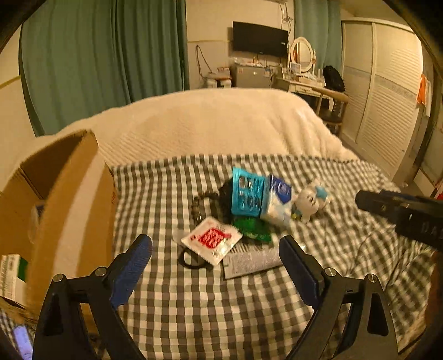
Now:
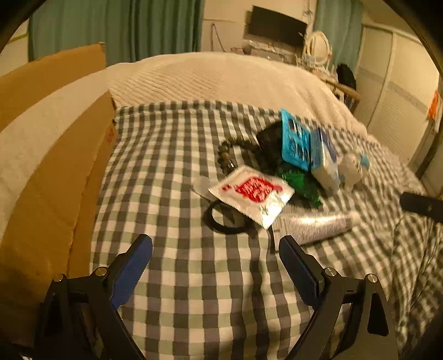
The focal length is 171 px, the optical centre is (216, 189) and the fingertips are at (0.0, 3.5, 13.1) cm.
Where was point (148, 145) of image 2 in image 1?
[141, 204]
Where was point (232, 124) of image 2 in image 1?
[204, 177]
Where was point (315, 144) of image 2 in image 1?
[266, 191]
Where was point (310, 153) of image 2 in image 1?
[261, 200]
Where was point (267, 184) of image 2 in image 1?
[220, 234]
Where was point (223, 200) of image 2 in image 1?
[190, 248]
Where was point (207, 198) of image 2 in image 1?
[181, 245]
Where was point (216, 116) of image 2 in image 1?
[191, 171]
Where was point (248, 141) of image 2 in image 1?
[214, 193]
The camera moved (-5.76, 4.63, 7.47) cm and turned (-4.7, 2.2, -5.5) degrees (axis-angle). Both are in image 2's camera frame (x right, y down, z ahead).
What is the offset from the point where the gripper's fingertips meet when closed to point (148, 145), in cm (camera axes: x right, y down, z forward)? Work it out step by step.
Same point in image 1: (141, 204)
Lens distortion: too large to triangulate
Estimated depth ≈ 20.2 cm
Right of the camera ≈ -8.8 cm
Down from the camera ≈ -5.7 cm
From the fingertips = (right, down, depth) - fingertips = (-8.8, -5.7, 20.2) - (0.0, 3.5, 13.1) = (-8.8, -9.2, 7.1) cm
If I closed now, would that point be between the fingertips? no
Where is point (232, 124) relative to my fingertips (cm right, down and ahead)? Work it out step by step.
Same point in image 1: (204, 177)
Lens distortion: too large to triangulate
Estimated depth ≈ 24.4 cm
Right of the camera ≈ 2.4 cm
Down from the camera ≈ -9.8 cm
From the fingertips = (right, down, depth) - fingertips = (2.4, -9.8, 24.4) - (0.0, 3.5, 13.1) = (2.4, -13.3, 11.3) cm
If I closed now, would that point be between the fingertips? no
